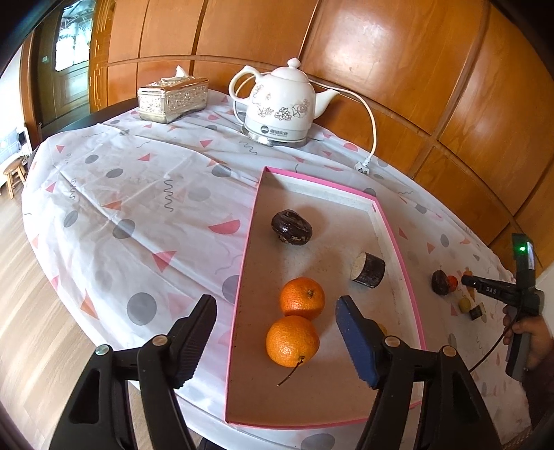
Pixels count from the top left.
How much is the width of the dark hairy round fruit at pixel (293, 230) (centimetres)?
4.5 centimetres

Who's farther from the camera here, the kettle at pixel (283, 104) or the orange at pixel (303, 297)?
The kettle

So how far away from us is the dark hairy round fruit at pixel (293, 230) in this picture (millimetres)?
219 millimetres

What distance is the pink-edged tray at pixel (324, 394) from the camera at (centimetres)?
14.2 centimetres

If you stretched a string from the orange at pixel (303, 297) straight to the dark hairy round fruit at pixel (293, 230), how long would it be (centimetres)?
7.9 centimetres

